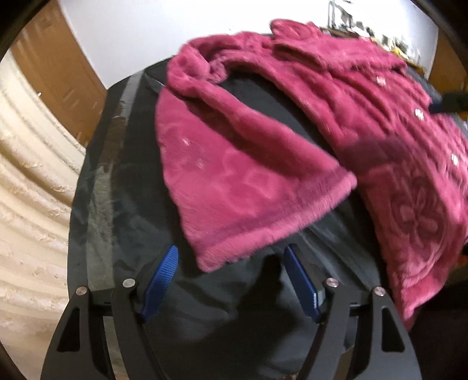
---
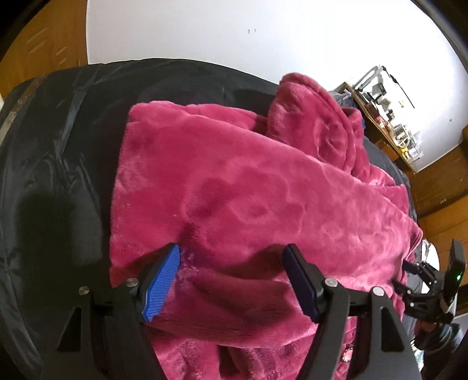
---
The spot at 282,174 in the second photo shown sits 13.2 centimeters from the camera.
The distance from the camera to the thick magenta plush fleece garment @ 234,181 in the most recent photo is 12.3 centimeters.
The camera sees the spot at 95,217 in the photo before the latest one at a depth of 17.3 centimeters.
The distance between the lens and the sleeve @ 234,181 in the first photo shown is 14.0 centimeters.
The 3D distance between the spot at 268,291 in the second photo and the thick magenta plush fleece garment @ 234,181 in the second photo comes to 7.9 centimeters.
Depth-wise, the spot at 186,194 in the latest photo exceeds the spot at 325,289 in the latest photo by 4.7 centimeters.
